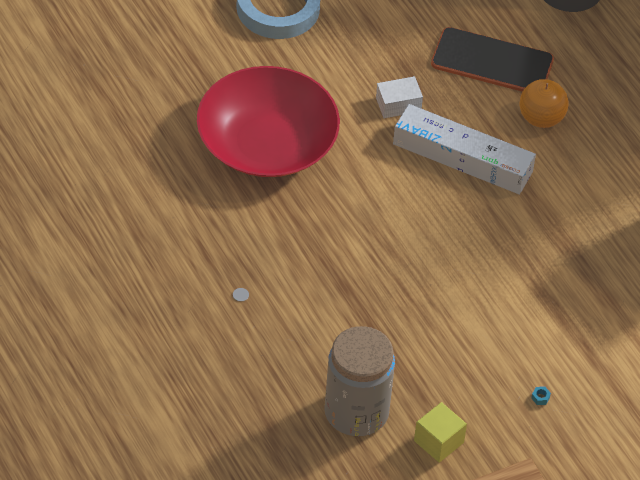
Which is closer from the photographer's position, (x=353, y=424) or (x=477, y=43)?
(x=353, y=424)

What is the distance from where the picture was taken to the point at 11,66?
11.735ft

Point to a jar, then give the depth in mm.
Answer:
[359,381], 3166 mm

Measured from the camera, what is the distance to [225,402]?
128.96 inches

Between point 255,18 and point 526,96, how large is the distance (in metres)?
0.369

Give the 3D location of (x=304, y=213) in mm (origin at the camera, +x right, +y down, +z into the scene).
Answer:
(-19, -33, 3453)

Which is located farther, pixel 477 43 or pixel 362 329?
pixel 477 43

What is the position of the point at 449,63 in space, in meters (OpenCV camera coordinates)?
(0.166, -0.226, 3.603)

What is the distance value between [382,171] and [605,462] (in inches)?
19.43

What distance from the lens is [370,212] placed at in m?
3.458

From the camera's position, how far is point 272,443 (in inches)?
127.70

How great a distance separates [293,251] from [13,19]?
1.689 ft

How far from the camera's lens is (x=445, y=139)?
11.444ft

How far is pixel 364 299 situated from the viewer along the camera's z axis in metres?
3.376

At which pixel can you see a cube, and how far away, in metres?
(440, 432), 3.214 metres

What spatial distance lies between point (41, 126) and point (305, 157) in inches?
13.14

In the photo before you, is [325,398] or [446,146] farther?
[446,146]

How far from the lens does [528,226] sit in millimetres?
3456

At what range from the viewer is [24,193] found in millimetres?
3452
